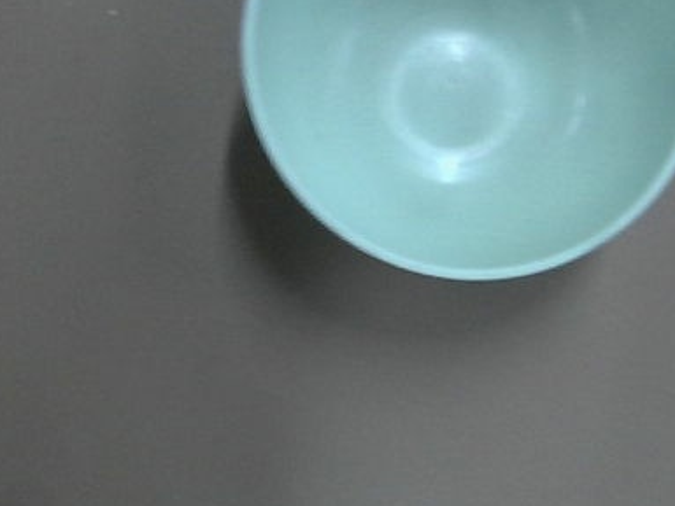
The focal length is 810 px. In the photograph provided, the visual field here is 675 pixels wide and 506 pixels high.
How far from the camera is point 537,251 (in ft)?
0.77

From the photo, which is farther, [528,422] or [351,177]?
[528,422]

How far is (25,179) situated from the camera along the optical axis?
0.28 m

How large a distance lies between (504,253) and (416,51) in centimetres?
8.2

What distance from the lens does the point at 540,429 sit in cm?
28.1

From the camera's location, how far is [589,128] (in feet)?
0.86

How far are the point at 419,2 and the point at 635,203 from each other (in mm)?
104

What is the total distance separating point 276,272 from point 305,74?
0.07 m

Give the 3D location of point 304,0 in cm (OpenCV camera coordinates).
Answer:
(-1.0, -7.7, 24.6)

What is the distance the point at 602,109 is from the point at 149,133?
0.501 ft

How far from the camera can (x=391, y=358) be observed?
0.28 meters

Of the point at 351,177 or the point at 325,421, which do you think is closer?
the point at 351,177

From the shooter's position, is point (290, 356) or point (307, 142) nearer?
point (307, 142)

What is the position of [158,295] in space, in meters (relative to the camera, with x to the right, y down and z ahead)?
(-0.060, 0.014, 0.282)

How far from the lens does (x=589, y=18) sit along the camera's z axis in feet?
0.86

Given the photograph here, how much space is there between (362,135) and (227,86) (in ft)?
0.17

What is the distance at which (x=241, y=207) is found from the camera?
0.925 feet

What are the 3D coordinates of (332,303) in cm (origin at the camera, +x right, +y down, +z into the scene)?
(-0.2, 1.7, 28.2)

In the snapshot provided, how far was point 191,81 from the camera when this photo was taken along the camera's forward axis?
0.925ft

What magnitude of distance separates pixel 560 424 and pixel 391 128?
0.390 ft

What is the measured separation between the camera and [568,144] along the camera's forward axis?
0.27 meters
